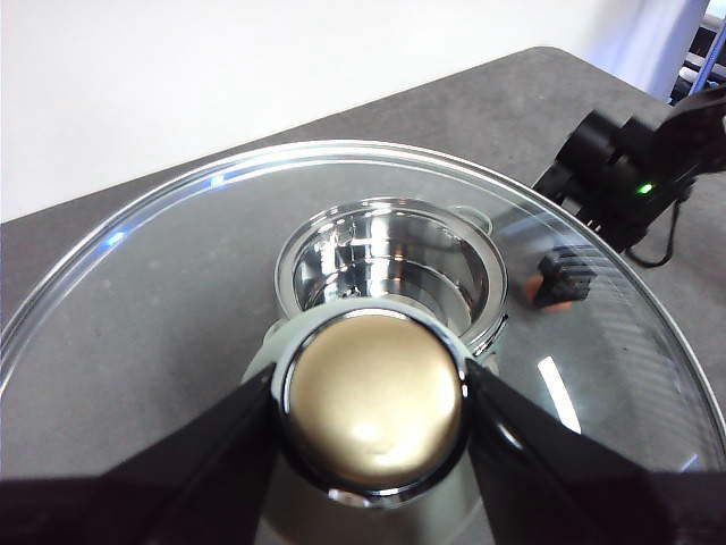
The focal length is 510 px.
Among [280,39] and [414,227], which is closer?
[414,227]

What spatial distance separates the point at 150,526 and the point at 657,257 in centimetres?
78.6

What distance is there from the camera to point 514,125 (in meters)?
0.94

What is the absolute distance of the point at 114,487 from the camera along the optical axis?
0.06 meters

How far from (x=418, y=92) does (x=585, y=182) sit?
59.9 cm

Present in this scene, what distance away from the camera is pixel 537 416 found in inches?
3.86

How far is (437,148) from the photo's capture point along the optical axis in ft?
2.93

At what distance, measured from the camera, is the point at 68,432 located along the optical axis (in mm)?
544

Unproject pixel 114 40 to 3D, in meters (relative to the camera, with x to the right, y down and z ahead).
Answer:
(-0.336, -0.305, 0.676)

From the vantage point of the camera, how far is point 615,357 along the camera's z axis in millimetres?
613

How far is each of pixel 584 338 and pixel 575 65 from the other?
708 millimetres

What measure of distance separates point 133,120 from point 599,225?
656 millimetres

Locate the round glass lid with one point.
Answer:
(170, 295)

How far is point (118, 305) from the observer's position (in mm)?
655

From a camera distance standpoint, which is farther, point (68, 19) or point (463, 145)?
point (463, 145)

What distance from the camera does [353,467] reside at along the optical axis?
0.10 metres

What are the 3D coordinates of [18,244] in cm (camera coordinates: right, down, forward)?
(-49.6, -4.0, 72.8)

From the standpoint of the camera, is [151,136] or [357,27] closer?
[151,136]
